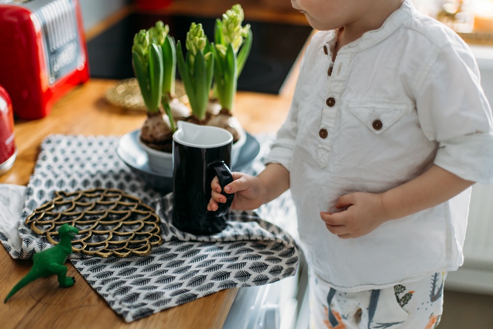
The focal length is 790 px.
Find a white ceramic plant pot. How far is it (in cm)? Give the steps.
Position in the image: (167, 158)
Opposite edges: (148, 161), (246, 140)
Size in pixels = sqrt((246 - 148)**2 + (161 - 140)**2) = 100 px
Real size ~ 15.5 cm
Depth = focal length * real size / size in pixels = 790 * 15.5 / 100 = 122.5 cm
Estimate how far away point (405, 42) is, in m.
1.018
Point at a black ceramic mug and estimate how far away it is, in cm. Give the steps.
Position in the image: (199, 175)
Opposite edges: (198, 234), (202, 125)
Size in pixels = sqrt((202 - 198)**2 + (234 - 125)**2) = 109 px
Real size ~ 15.1 cm
Depth = focal length * real size / size in pixels = 790 * 15.1 / 109 = 109.4 cm
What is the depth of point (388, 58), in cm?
102.6
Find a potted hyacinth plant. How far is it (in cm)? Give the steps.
Position in the image: (228, 67)
Opposite edges: (233, 139), (234, 5)
Size in pixels = sqrt((234 - 233)**2 + (139 - 5)**2) = 134 px
Real size ~ 21.3 cm
Depth = focal length * real size / size in pixels = 790 * 21.3 / 134 = 125.6 cm
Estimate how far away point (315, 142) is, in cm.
109.9
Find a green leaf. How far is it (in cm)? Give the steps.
Position in the image: (186, 76)
Opposite edges: (176, 42), (194, 107)
Size in pixels = sqrt((194 - 176)**2 + (107 - 42)**2) = 67 px
Real size ~ 10.4 cm
Depth = focal length * real size / size in pixels = 790 * 10.4 / 67 = 122.6 cm
